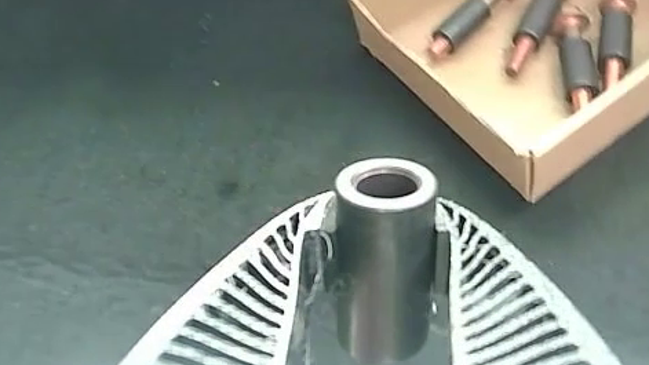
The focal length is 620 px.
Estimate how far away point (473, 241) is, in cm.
11.5
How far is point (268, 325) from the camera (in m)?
0.09
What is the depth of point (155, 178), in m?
0.34
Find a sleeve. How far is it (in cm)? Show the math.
Pixel: (383, 265)
Edges: (381, 364), (386, 159)
Size in pixels = sqrt((386 - 381)**2 + (364 - 159)**2) = 205 px
True size ~ 4.3 cm
Depth = focal length * true size / size in pixels = 620 * 4.3 / 205 = 13.0 cm
